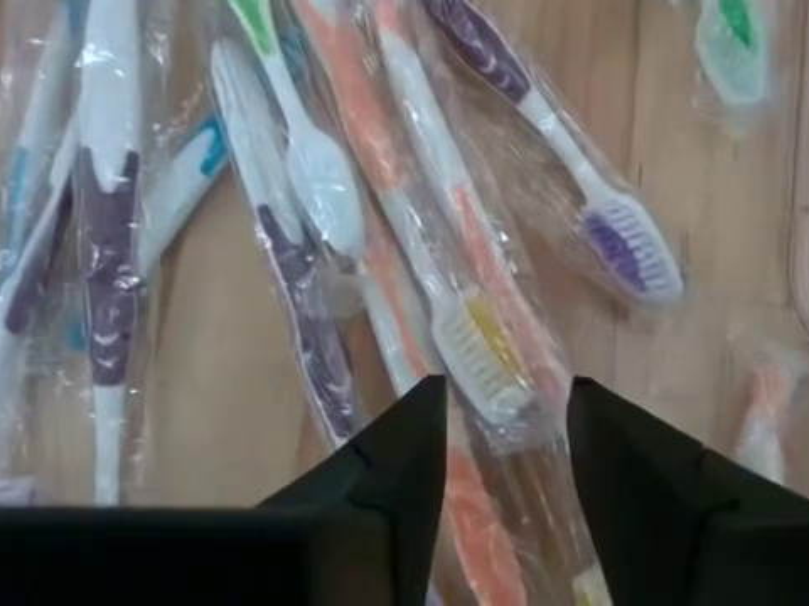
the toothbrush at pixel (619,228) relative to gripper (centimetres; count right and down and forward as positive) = (+2.8, -2.7, +3.3)
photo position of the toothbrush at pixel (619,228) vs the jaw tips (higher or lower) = higher
